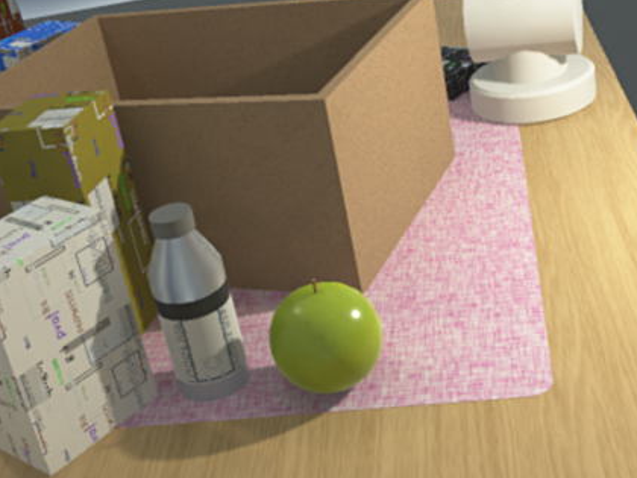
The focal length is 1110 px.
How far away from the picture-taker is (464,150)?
1.11m

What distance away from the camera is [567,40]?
109.9cm

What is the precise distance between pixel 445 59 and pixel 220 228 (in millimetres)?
461

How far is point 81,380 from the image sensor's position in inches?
29.99

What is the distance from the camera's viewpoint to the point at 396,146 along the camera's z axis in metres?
0.95

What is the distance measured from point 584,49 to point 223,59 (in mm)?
438

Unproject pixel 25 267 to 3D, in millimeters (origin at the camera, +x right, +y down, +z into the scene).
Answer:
(-189, 19, 710)

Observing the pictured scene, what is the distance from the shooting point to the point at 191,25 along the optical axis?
112.9cm

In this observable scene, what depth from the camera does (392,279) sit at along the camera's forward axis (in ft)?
2.98

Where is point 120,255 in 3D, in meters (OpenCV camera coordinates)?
(-0.156, 0.013, 0.871)

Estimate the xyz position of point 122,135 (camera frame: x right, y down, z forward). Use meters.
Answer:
(-0.162, -0.085, 0.910)

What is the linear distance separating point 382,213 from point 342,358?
0.21 m

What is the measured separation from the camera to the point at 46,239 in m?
0.72

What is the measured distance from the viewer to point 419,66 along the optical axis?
39.34 inches

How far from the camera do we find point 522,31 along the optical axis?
110.3cm
